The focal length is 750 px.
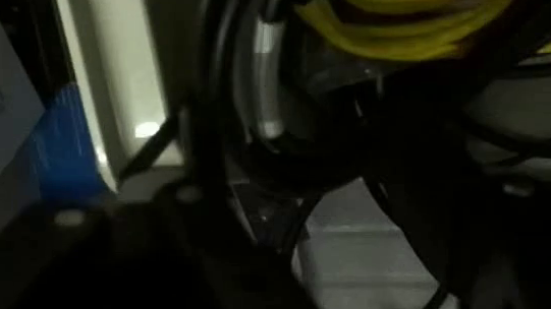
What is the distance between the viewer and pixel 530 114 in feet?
0.94

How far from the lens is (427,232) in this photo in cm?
15.0

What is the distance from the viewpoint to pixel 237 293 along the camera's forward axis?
0.09m

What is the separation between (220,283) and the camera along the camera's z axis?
94 mm

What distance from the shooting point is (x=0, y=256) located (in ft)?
0.34

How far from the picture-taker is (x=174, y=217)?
119 millimetres

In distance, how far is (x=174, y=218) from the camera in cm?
11.8
